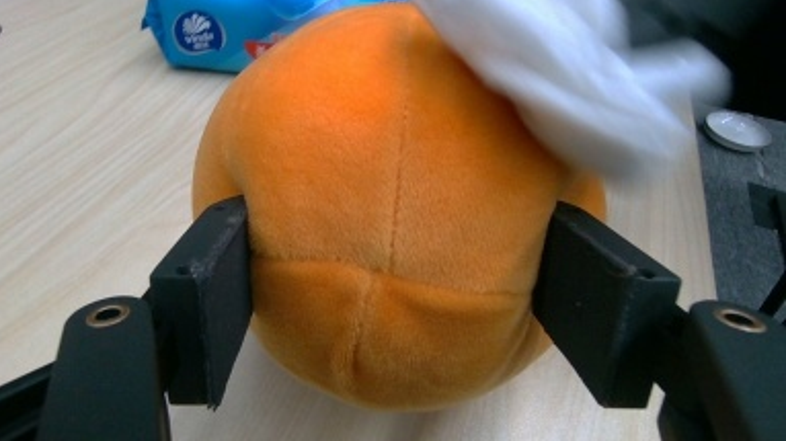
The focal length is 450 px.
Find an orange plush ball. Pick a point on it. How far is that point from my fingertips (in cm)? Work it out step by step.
Where the fingertips would meet: pixel (388, 224), depth ≈ 11.4 cm
Orange plush ball: pixel (384, 163), depth ≈ 7.9 cm
Forward = object depth - fingertip depth = 7.9 - 11.4 = -3.5 cm
Right of the fingertips ≈ -0.4 cm
Down from the fingertips ≈ -1.3 cm
Distance = √(forward² + right² + down²) = √((-3.5)² + (-0.4)² + (-1.3)²) = 3.8 cm
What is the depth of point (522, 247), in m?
0.081
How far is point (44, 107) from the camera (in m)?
0.281
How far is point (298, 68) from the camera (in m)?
0.084
